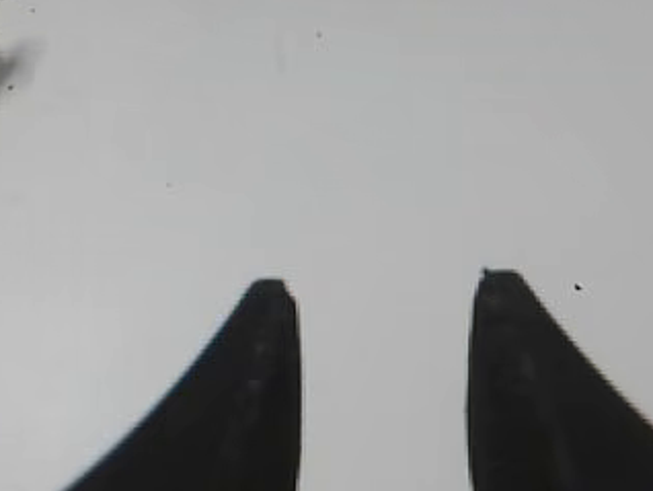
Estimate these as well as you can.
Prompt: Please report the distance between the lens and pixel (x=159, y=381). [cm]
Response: 35.6cm

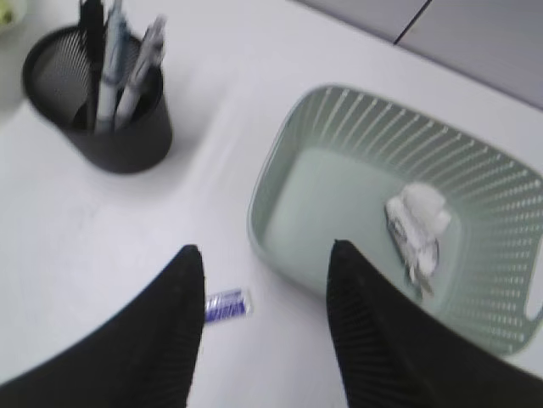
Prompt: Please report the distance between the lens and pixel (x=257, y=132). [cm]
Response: 36.7cm

